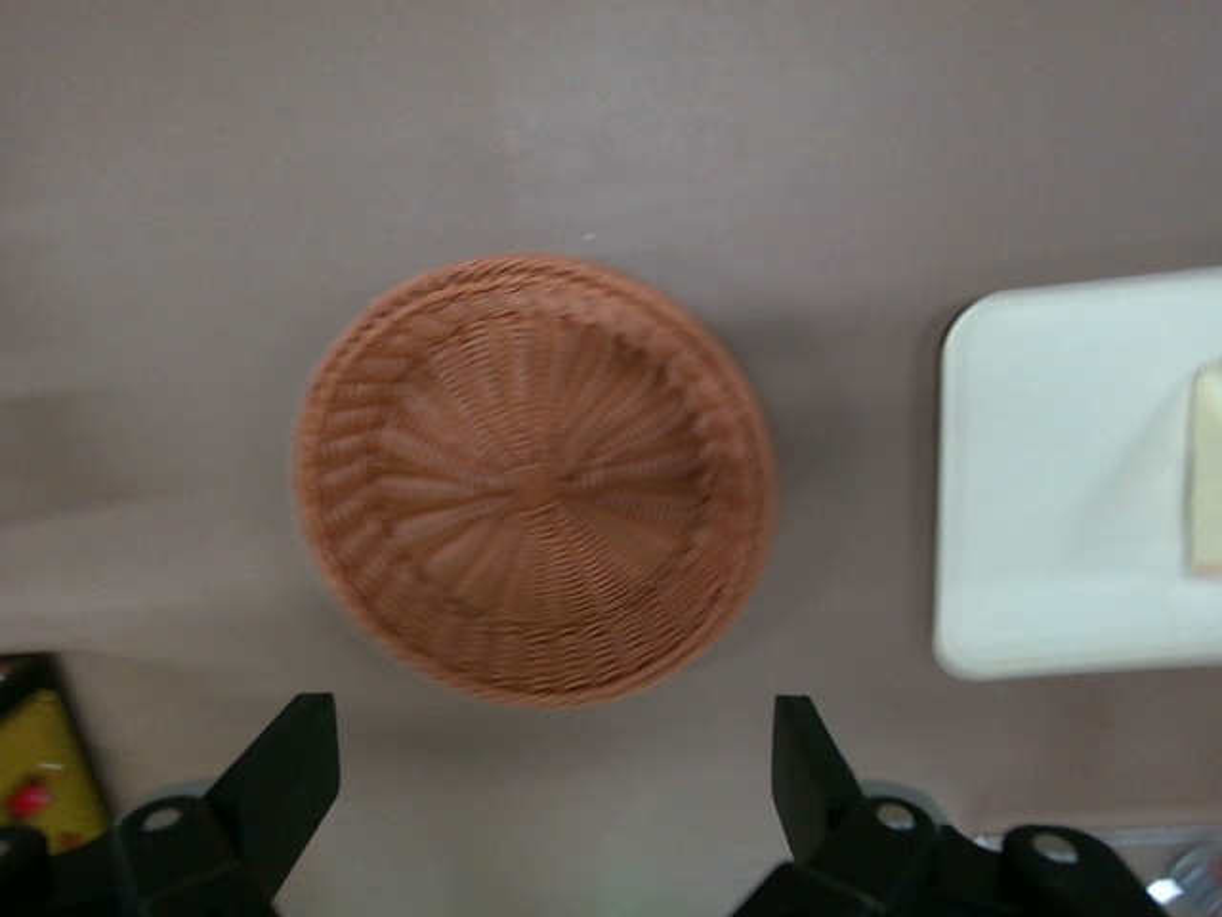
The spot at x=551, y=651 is 27 mm above the tabletop.
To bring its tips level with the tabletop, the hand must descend 333 mm.
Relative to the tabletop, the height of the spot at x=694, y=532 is 20 mm.
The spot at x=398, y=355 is 28 mm above the tabletop.
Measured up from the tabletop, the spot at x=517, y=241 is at 0 mm.
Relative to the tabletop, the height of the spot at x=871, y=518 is 0 mm.
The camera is 471 mm above the tabletop.
